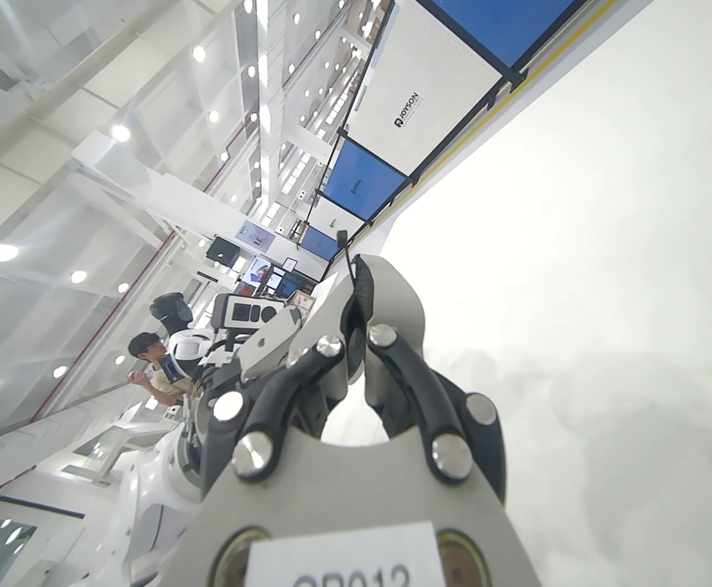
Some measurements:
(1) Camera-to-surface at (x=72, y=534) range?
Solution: About 4.1 m
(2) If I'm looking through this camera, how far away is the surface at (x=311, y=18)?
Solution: About 5.3 m
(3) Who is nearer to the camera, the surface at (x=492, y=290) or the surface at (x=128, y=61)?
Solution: The surface at (x=492, y=290)
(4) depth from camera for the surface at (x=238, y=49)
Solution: About 4.7 m
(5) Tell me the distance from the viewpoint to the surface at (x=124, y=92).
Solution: About 3.6 m
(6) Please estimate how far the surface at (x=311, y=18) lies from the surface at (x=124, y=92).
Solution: About 4.3 m
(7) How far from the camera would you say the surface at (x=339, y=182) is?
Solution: About 3.5 m
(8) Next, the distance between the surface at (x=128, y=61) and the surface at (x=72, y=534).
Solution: About 7.1 m
